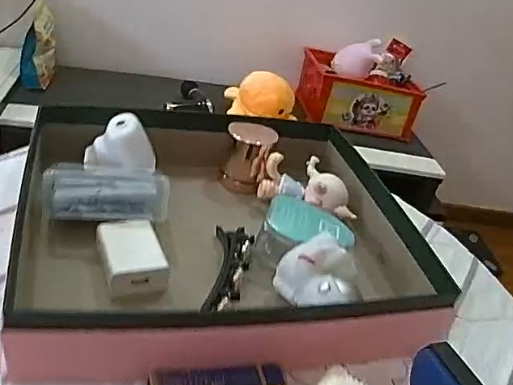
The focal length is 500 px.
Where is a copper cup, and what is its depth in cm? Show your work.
Location: (254, 139)
Edge pixels: (243, 194), (254, 123)
Span in the image = √((254 - 243)² + (194 - 123)²) = 72 px
Real span ≈ 6.3 cm
Distance = focal length · real span / span in the image = 500 · 6.3 / 72 = 43.8 cm
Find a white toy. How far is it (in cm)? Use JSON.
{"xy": [123, 143], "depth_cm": 39.1}
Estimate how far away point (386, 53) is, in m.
1.434
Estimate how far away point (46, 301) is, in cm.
30.6
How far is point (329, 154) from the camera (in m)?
0.476
